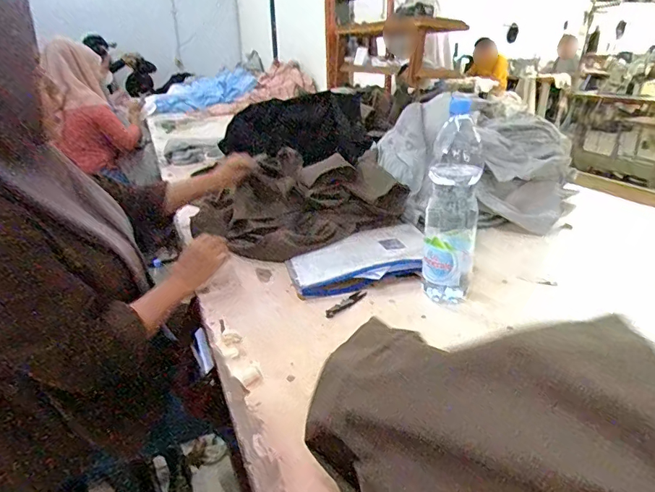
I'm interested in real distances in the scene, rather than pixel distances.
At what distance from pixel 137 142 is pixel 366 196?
72.25 inches

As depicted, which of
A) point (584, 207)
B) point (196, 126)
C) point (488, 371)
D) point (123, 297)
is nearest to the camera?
point (488, 371)

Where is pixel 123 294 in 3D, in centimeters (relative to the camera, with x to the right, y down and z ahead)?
(-36.4, 8.7, 78.0)

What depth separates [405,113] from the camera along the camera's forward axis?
46.23 inches

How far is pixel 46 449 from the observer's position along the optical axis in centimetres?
102.8

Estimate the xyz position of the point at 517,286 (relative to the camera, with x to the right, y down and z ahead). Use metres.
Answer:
(0.355, 0.076, 0.816)

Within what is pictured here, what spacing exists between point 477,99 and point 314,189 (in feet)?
1.650

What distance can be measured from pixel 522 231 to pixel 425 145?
317mm

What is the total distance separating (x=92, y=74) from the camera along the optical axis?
7.093 feet

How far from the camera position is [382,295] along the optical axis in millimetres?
793

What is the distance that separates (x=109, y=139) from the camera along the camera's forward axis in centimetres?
215.1

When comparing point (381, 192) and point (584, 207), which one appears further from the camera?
point (584, 207)

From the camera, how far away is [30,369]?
2.995 ft

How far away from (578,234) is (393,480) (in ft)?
3.002

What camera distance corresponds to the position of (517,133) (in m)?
1.091

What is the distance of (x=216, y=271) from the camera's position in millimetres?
856

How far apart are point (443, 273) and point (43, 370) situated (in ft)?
2.766

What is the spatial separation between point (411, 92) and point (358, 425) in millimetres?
1554

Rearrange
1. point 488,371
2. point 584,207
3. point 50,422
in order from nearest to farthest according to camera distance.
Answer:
point 488,371
point 50,422
point 584,207

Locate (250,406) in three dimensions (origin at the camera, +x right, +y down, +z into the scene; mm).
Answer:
(-100, 209, 568)

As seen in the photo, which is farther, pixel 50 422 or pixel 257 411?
pixel 50 422

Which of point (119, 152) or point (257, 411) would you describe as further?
point (119, 152)

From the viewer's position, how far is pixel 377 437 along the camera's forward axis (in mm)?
344
